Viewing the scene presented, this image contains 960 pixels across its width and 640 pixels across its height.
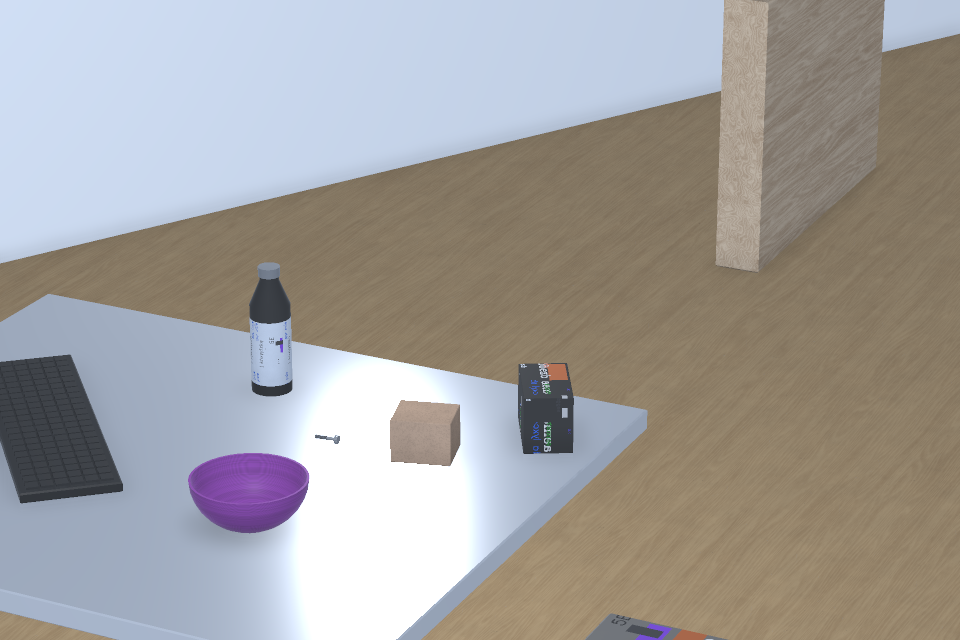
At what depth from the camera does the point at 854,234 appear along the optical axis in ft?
21.643

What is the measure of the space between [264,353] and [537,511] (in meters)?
0.511

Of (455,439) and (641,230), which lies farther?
(641,230)

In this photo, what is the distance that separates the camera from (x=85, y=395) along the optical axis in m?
4.015

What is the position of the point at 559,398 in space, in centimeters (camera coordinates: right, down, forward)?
(10.3, 10.1, 384.7)

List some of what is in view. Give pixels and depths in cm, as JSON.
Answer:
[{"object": "box", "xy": [425, 433], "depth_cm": 382.7}]

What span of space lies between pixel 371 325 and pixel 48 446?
227.9cm

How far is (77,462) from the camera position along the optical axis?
3.817 meters

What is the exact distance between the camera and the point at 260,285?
4005 millimetres

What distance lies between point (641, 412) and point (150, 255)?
104.72 inches

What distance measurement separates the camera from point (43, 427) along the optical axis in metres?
3.911

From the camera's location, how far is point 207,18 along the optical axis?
655.8 centimetres

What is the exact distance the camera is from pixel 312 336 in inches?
238.16

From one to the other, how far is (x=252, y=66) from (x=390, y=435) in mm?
2947

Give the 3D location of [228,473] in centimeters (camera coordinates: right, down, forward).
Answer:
(-31.5, 19.2, 373.0)

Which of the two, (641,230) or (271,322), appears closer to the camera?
(271,322)

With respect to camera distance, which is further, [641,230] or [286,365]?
[641,230]

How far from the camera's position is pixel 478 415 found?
3.989 m
